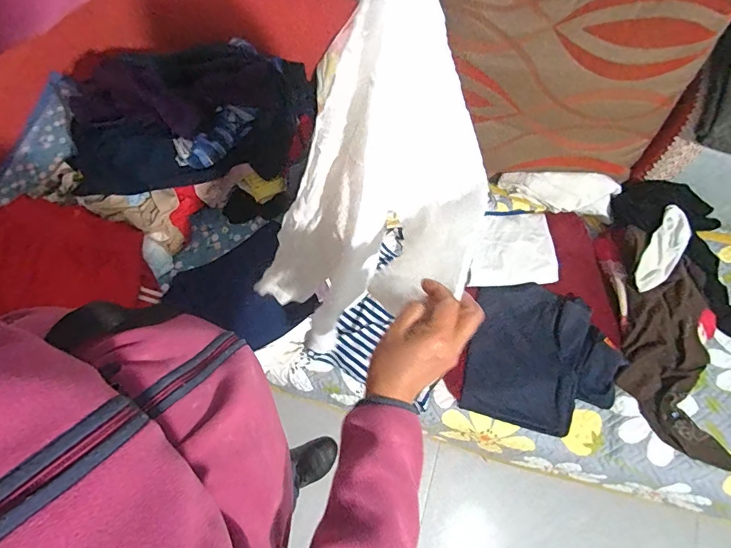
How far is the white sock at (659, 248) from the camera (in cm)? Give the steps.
Edges: (683, 211), (640, 292)
Actual size ~ 20.6 cm
Size in pixels = sqrt((683 - 640)**2 + (292 - 211)**2) = 92 px
Focal length ~ 420 px
Distance from the camera = focal length * actual size / size in pixels = 420 * 20.6 / 92 = 94.0 cm
